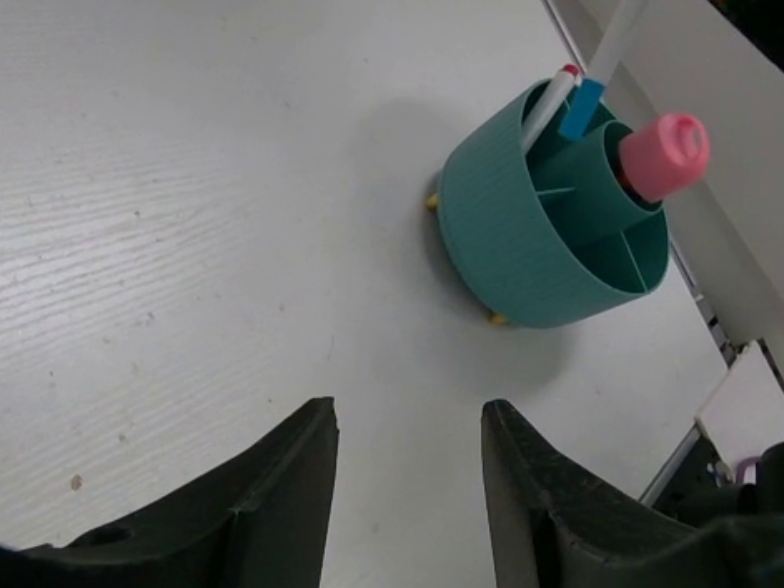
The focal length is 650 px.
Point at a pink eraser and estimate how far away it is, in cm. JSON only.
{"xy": [666, 154], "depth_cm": 35.5}
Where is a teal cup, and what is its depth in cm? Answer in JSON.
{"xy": [540, 272], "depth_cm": 38.2}
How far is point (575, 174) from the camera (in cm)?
38.7
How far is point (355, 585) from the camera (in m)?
0.325
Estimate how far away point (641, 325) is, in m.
0.581
